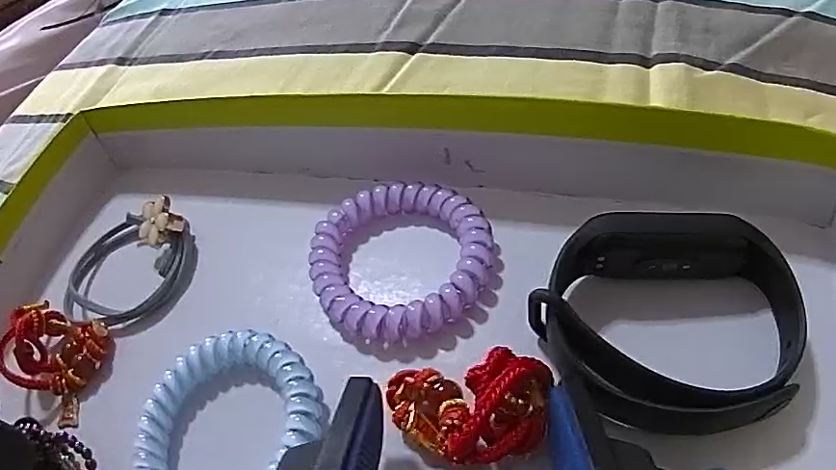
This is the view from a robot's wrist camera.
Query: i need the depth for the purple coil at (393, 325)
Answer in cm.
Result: 14.7 cm
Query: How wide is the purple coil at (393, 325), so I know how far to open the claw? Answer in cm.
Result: 5.0 cm
